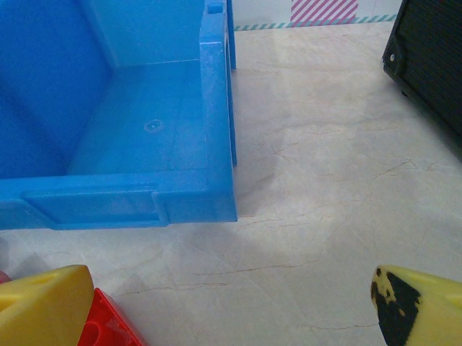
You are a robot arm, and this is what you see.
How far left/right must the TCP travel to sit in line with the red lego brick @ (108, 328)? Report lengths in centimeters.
6.5 centimeters to the left
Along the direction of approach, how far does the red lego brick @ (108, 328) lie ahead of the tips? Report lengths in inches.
1.2 inches
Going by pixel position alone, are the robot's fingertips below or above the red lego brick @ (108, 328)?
Above
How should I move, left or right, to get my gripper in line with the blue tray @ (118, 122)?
Left
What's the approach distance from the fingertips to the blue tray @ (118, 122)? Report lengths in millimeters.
186 millimeters
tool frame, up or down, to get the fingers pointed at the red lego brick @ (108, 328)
Down
